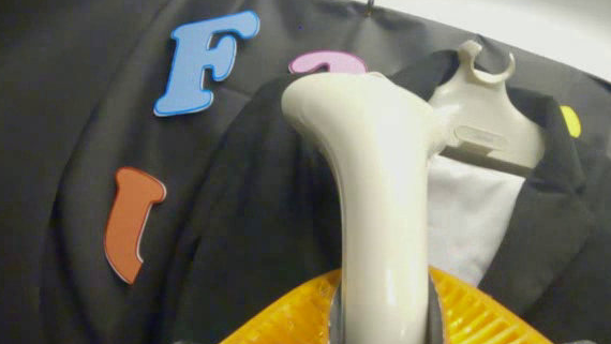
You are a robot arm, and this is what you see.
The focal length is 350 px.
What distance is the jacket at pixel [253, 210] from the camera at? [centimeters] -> Approximately 23.1 cm
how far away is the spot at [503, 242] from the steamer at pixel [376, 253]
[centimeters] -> Approximately 13.5 cm
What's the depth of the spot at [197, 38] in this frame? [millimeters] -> Approximately 830 mm
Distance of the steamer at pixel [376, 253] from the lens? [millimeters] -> Approximately 112 mm
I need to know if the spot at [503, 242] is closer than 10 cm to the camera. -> No
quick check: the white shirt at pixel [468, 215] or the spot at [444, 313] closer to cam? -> The spot at [444, 313]
